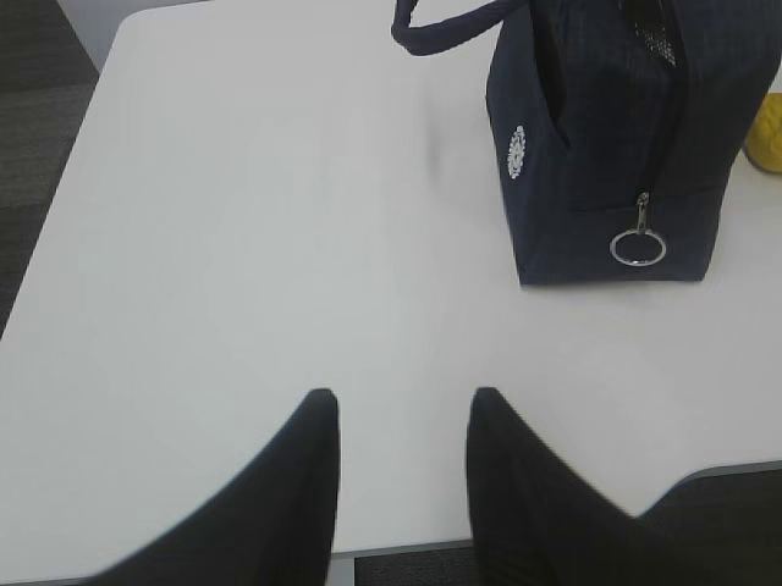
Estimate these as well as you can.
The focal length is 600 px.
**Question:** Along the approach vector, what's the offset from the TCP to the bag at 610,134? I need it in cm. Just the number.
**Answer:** 17.6

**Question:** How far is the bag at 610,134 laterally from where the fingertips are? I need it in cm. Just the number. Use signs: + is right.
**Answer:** 9.3

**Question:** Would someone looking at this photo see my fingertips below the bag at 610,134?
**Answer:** yes

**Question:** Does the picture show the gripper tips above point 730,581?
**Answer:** yes

